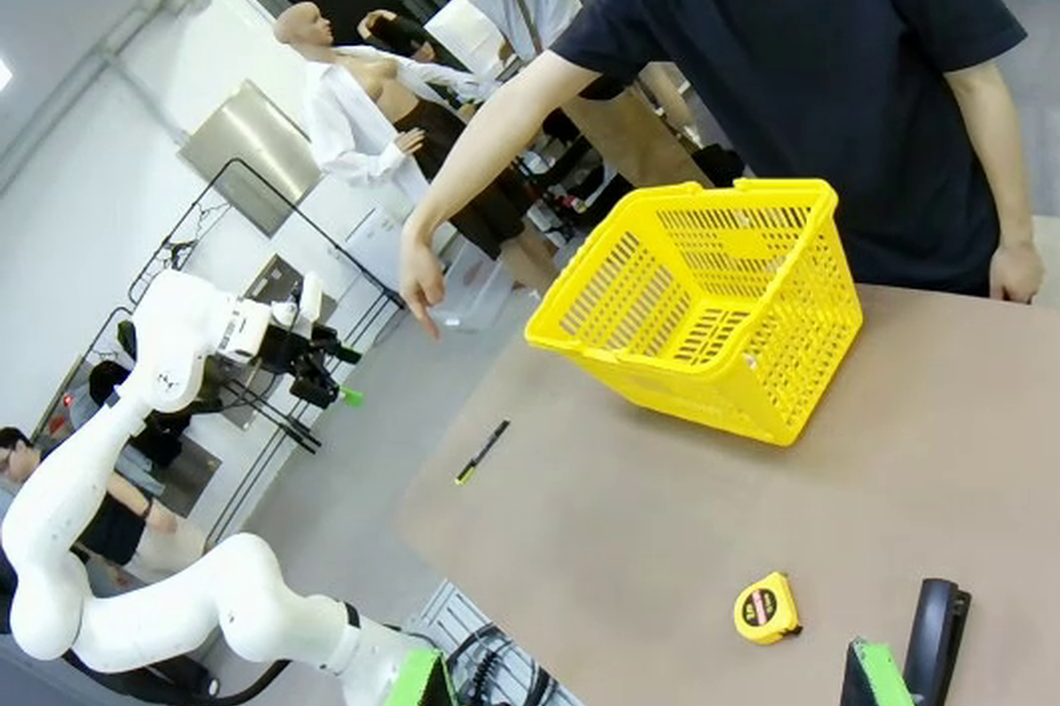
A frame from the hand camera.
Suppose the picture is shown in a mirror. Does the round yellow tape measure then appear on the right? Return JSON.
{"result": "no"}
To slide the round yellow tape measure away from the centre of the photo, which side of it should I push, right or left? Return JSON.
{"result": "left"}
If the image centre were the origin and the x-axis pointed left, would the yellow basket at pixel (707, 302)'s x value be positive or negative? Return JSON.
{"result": "negative"}
